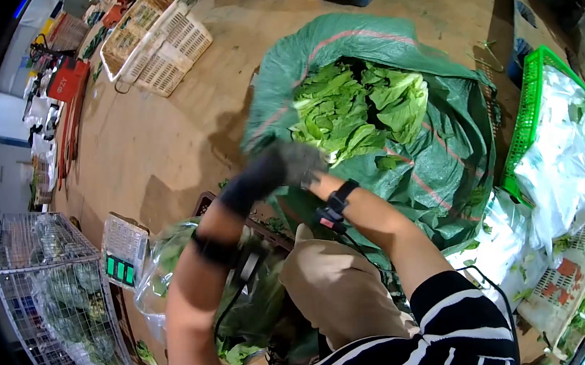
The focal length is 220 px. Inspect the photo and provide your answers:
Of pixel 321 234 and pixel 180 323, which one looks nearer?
pixel 180 323

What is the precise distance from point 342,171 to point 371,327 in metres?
0.497

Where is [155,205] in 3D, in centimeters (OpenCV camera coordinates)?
(-66.6, 10.5, 92.1)

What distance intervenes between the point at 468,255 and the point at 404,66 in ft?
2.131

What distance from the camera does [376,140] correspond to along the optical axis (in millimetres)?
649

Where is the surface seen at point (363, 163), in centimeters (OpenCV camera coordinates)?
(22.9, -6.3, 68.5)

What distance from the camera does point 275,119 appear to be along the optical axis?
0.432m

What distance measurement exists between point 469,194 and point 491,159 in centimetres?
14.5

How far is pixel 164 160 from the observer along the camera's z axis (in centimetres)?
92.1

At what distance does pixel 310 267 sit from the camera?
28.6 centimetres

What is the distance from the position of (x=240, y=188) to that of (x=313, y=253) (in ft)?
0.448

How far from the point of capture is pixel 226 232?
25.0 centimetres

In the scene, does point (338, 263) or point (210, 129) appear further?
point (210, 129)

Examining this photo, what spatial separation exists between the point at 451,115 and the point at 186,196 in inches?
41.46

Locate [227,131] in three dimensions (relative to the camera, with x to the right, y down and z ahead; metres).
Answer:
(-0.254, -0.199, 0.818)

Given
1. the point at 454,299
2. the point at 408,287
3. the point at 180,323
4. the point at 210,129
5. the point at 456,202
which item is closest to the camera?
the point at 454,299

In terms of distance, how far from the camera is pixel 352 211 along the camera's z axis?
14.28 inches

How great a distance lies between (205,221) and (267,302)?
0.305 metres

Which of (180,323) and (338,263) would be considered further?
(338,263)

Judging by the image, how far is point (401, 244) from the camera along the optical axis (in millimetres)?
302

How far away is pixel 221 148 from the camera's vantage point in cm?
81.8

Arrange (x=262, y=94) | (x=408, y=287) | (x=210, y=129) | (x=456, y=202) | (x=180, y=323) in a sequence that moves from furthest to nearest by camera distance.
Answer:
(x=210, y=129) → (x=456, y=202) → (x=262, y=94) → (x=408, y=287) → (x=180, y=323)

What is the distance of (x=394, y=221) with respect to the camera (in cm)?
32.1
